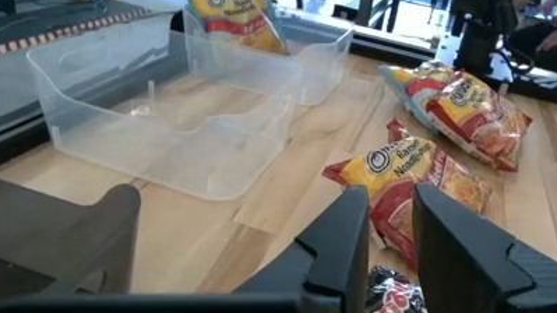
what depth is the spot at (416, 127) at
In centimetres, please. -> 52.7 cm
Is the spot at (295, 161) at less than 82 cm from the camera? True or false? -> True
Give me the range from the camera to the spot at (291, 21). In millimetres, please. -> 769 mm
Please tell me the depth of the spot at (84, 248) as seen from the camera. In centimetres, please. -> 27.9 cm
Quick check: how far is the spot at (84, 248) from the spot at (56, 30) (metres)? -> 3.172 m
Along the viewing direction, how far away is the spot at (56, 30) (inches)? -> 120.0 in
